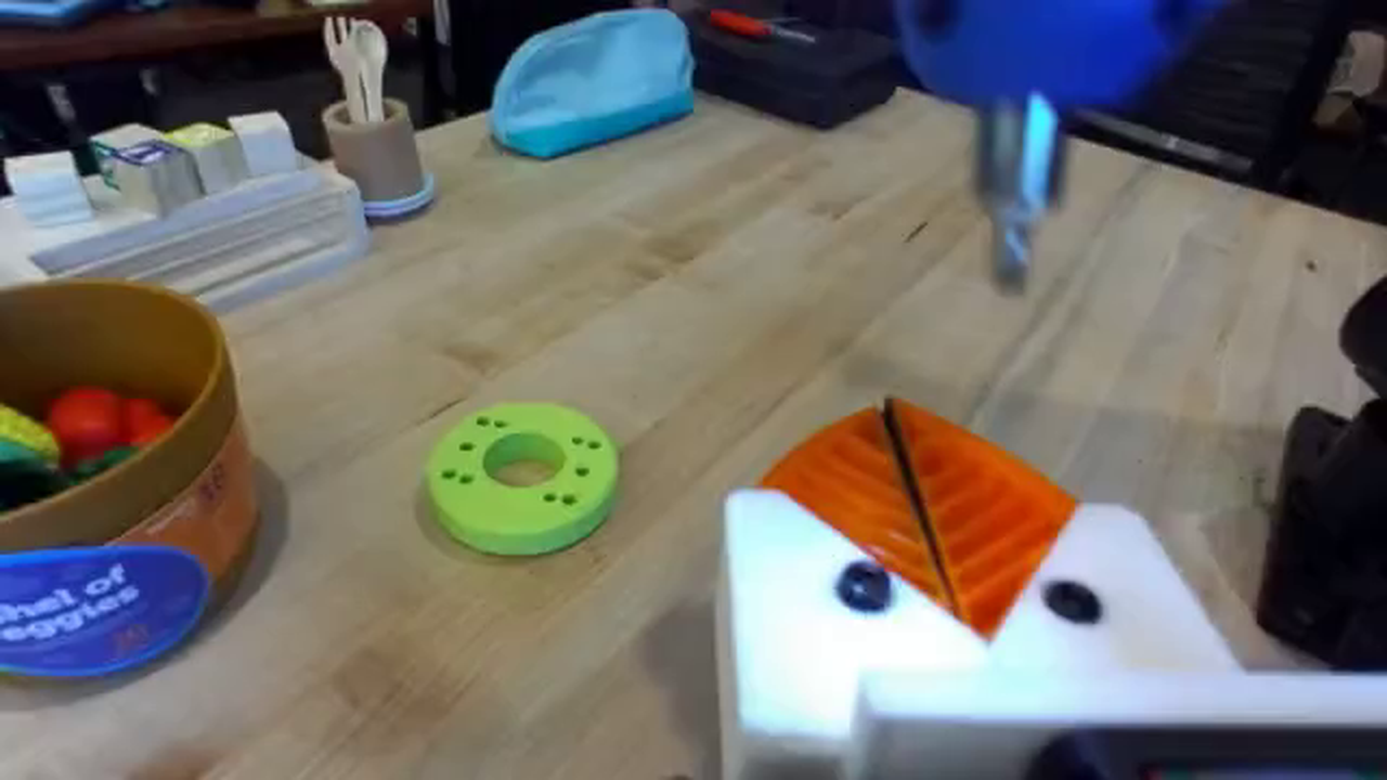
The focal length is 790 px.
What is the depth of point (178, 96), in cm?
230.7
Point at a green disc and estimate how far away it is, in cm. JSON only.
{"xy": [508, 516], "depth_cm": 34.6}
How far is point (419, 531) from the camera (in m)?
0.359
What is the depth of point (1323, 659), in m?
0.341
